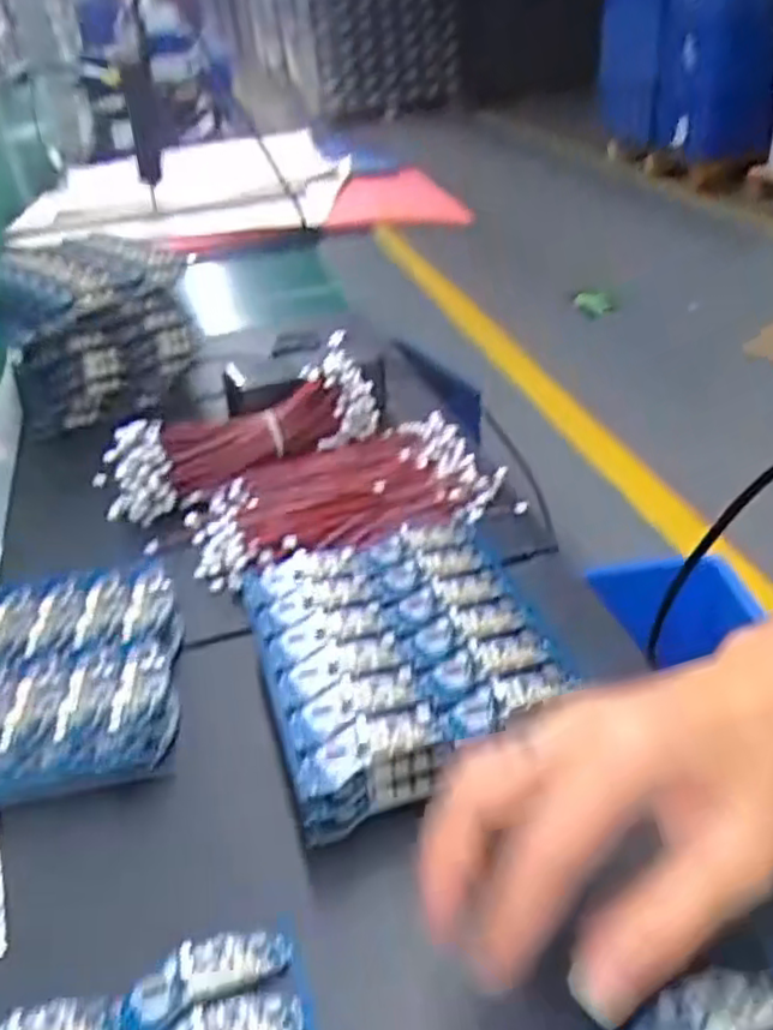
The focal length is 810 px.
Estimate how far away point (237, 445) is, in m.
0.590
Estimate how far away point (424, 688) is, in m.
0.413
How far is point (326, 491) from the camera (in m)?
0.578
